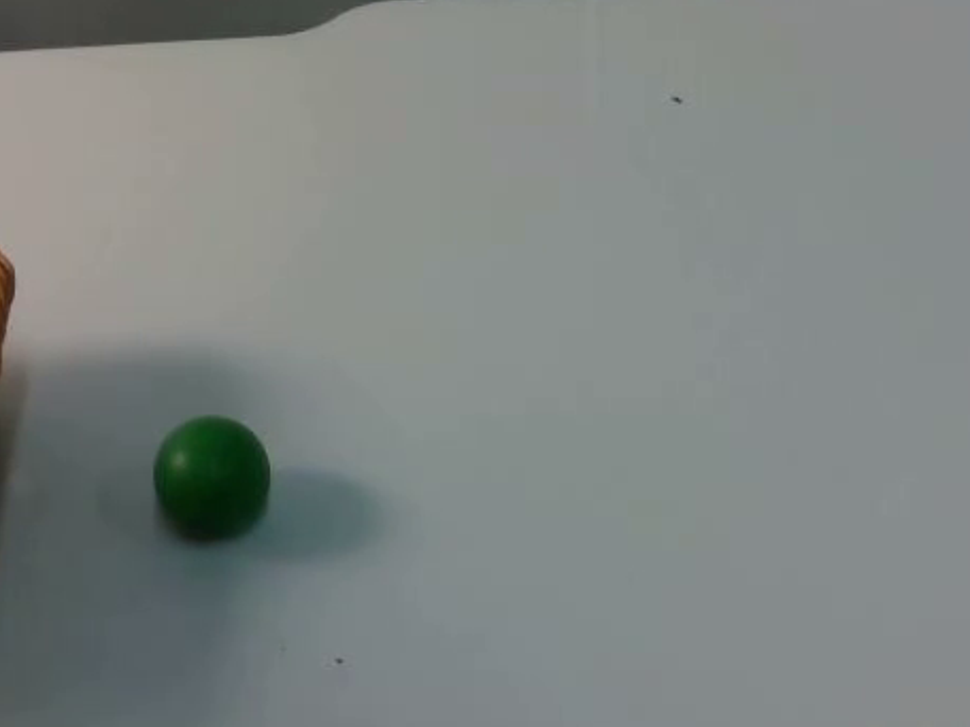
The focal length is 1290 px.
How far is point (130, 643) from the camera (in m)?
0.462
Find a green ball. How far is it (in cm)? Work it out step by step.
Pixel: (213, 470)
Edge pixels: (211, 417), (211, 538)
Size in the image = 538 - 417 = 121 px
Actual size ~ 4.5 cm
Depth = focal length * actual size / size in the image = 1290 * 4.5 / 121 = 48.0 cm
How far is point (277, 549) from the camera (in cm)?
48.8
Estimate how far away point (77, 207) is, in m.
0.638
